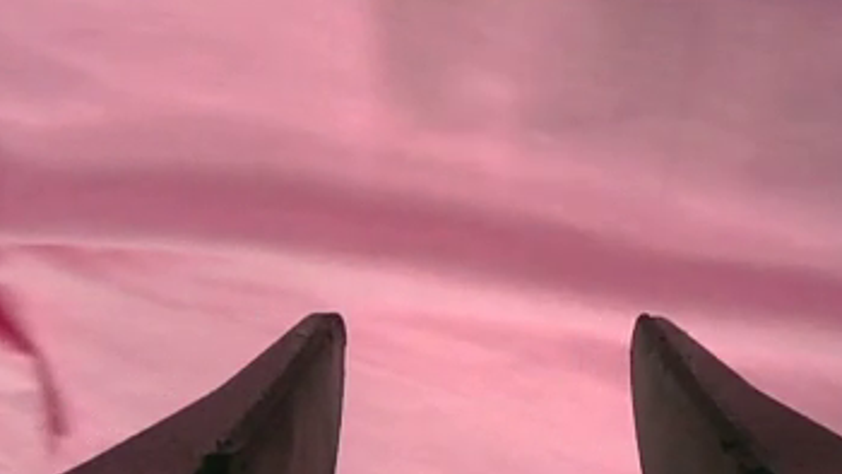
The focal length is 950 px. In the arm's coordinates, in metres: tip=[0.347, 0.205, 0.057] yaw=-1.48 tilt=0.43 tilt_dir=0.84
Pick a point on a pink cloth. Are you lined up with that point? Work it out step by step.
Pink cloth: at (232, 78)
Where the gripper would land: (552, 199)
Error right in the picture ≈ -0.067 m
Error up in the picture ≈ 0.018 m
Picture right, in the arm's axes = (cos(yaw), sin(yaw)) = (cos(-1.48), sin(-1.48)) = (0.091, -0.996)
Picture up, in the arm's axes = (-sin(yaw), cos(yaw)) = (0.996, 0.091)
Move = error right * picture right + error up * picture up = -0.067 * (0.091, -0.996) + 0.018 * (0.996, 0.091) = (0.012, 0.068) m
New position = tip + move = (0.347, 0.205) + (0.012, 0.068) = (0.359, 0.273) m
Length of the move = sqrt(0.012^2 + 0.068^2) = 0.069 m
Lined up (within 0.02 m)? 0.069 >= 0.02, so no
